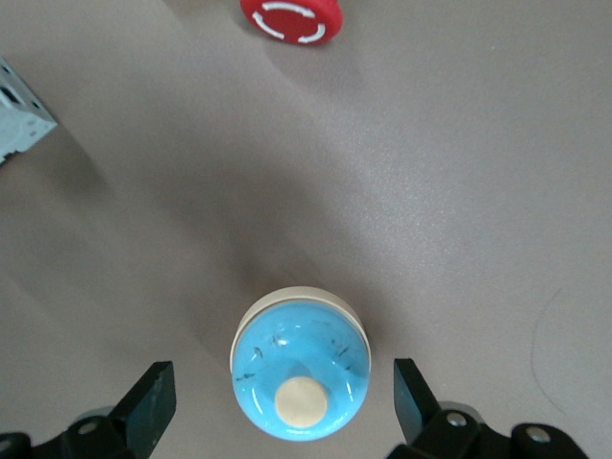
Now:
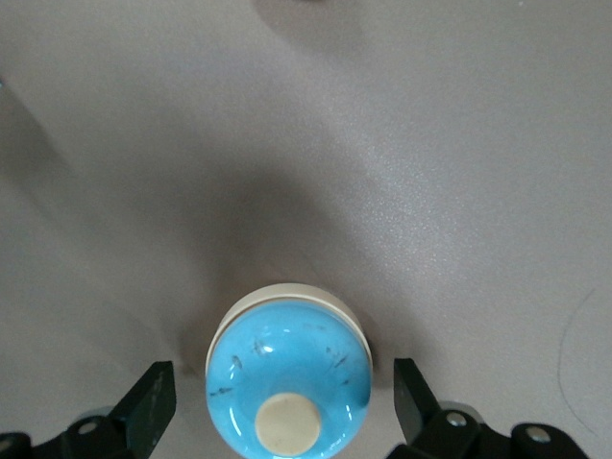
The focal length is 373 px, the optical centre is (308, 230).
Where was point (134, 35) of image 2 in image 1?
[167, 79]
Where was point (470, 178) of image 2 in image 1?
[452, 195]
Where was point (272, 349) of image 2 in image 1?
[286, 341]
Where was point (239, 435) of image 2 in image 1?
[261, 413]
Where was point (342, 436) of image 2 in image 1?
[345, 412]
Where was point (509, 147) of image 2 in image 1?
[486, 168]
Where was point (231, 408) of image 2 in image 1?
[253, 390]
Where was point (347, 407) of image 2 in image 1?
[349, 388]
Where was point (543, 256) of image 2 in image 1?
[516, 261]
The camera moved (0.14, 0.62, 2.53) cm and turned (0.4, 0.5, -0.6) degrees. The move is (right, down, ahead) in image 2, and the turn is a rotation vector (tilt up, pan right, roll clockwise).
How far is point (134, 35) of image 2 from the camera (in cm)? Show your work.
In image 1: (167, 79)
Lens distortion: small
With the camera's turn undone = (167, 79) rotated by (-0.4, -0.5, 0.6) degrees = (165, 80)
Parallax in y = 80 - 35 = 45 px
Pixels from centre = 80 - 230 = -150 px
Depth = (focal length * move down - pixels from centre * move ahead) / parallax = (373 * 0.62 - (-150) * 2.53) / 45 = (231.26 - (-379.5)) / 45 = 610.76 / 45 = 13.6 cm
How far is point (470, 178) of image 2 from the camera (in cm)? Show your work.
In image 1: (452, 195)
Lens distortion: small
With the camera's turn undone = (452, 195) rotated by (-0.4, -0.5, 0.6) degrees = (449, 199)
Parallax in x = 449 - 470 = -21 px
Pixels from centre = 449 - 308 = 141 px
Depth = (focal length * move right - pixels from centre * move ahead) / parallax = (373 * 0.14 - 141 * 2.53) / (-21) = (52.22 - 356.73) / (-21) = -304.51 / (-21) = 14.5 cm
